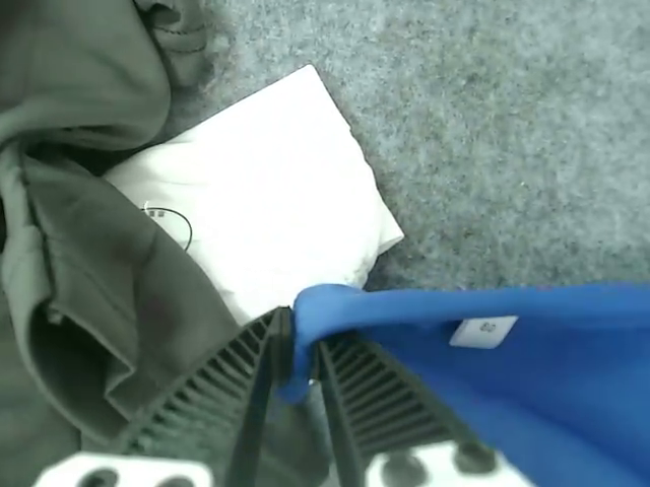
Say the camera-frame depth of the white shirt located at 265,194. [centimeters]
I'd estimate 14.7 cm.
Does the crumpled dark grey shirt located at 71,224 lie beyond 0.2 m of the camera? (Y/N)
N.
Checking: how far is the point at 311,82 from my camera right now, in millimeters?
The camera is 155 mm from the point at 311,82.
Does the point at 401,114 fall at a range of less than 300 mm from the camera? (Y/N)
Y.
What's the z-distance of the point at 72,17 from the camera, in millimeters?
Around 136 mm.
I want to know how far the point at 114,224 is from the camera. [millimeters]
Maybe 120 mm.
